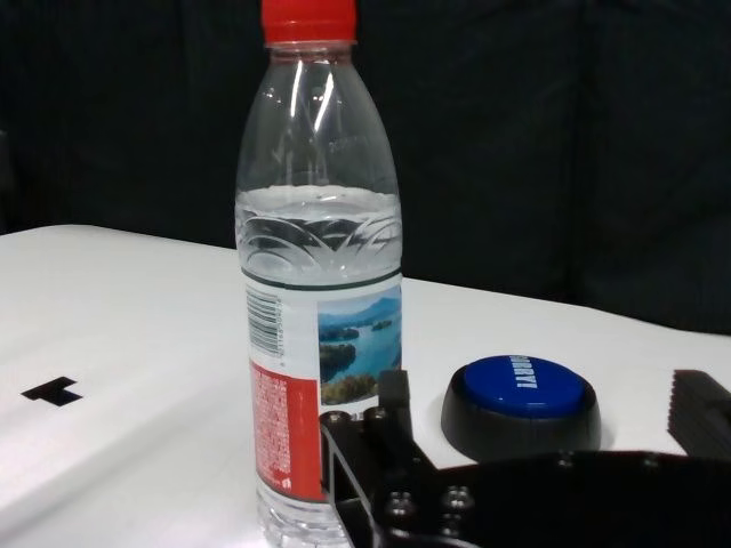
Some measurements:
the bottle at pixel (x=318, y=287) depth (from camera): 24.2 centimeters
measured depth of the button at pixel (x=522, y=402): 35.5 centimeters
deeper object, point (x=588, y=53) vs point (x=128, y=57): point (x=128, y=57)
